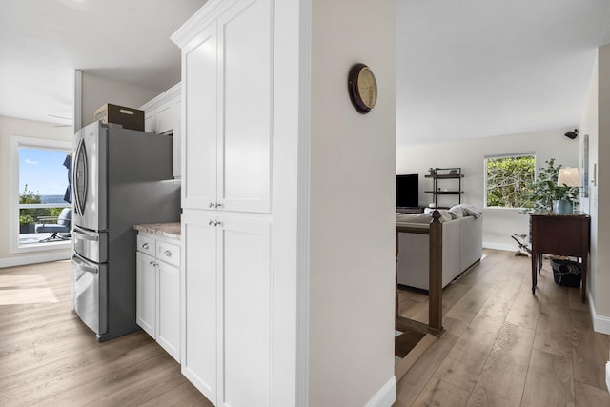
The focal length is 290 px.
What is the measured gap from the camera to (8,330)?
248 cm

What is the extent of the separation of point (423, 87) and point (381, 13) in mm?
2285

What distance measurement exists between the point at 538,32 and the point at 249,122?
2573 millimetres

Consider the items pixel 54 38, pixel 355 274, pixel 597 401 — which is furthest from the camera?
pixel 54 38

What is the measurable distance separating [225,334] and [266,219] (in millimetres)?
672

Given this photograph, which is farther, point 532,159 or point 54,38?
point 532,159

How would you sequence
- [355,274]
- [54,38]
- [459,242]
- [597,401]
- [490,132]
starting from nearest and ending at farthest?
1. [355,274]
2. [597,401]
3. [54,38]
4. [459,242]
5. [490,132]

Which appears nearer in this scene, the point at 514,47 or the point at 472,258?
the point at 514,47

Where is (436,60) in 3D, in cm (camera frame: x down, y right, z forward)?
(-138, 127, 279)

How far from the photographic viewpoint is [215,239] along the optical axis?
4.85ft

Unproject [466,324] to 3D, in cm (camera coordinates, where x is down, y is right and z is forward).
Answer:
(108, 144, 258)

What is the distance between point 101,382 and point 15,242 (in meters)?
4.46

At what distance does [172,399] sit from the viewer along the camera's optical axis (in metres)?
1.66

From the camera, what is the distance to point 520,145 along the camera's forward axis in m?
5.96

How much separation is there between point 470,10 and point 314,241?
82.5 inches

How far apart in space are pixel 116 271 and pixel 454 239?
12.0 feet

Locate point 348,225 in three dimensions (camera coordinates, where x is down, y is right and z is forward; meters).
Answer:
(0.10, 0.19, 1.30)

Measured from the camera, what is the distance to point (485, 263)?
4820 millimetres

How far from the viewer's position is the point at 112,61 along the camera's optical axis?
291 cm

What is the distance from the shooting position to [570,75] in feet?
10.3

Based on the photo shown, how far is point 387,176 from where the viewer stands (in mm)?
1580

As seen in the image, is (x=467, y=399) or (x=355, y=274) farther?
(x=467, y=399)

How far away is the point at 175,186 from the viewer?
274 centimetres
